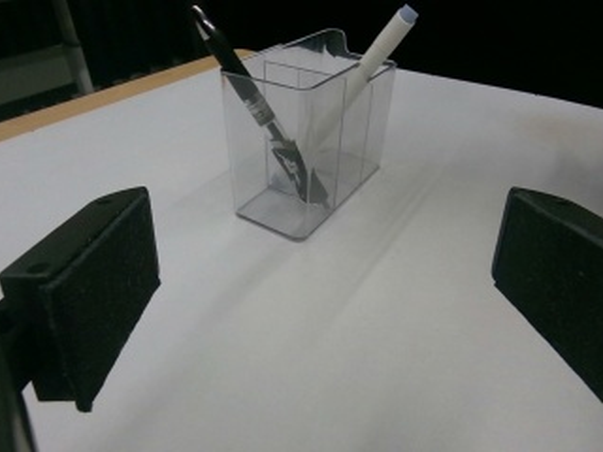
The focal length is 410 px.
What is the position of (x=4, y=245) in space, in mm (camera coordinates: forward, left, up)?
(265, 195, -13)

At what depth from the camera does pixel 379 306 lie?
228 mm

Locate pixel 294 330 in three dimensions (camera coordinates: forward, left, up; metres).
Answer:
(0.214, 0.004, -0.055)

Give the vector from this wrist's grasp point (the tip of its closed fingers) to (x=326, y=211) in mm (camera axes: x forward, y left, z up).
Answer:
(177, -14, 5)

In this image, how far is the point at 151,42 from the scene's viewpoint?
2.273m

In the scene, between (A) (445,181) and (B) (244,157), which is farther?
(A) (445,181)

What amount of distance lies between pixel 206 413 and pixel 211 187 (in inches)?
7.37

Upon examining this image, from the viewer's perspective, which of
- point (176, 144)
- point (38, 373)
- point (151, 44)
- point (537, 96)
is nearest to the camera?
point (38, 373)

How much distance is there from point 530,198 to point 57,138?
1.364ft

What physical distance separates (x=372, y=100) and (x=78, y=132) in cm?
29.0

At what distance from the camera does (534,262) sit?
3.47 inches

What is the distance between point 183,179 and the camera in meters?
0.332

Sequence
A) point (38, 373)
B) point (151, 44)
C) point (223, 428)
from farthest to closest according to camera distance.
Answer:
point (151, 44), point (223, 428), point (38, 373)

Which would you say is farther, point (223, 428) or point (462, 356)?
point (462, 356)

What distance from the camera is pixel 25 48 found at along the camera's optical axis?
1.672m

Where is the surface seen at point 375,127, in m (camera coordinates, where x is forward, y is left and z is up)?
(0.304, -0.055, 0.073)

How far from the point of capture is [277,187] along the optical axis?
0.833 ft

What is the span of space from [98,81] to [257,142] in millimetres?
2202

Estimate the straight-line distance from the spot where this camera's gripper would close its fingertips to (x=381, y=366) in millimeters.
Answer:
120

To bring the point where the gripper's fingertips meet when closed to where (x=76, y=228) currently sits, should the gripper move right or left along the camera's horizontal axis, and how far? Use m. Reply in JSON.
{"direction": "left", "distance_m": 0.045}

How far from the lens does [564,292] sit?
0.081m

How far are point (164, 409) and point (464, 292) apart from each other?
0.557ft

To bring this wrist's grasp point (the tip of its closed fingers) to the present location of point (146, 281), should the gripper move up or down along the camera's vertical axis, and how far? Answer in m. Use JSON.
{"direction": "down", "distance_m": 0.017}

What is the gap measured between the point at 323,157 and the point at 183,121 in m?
0.232

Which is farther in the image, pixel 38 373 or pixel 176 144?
pixel 176 144

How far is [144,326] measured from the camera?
214mm

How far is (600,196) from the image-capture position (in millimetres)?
317
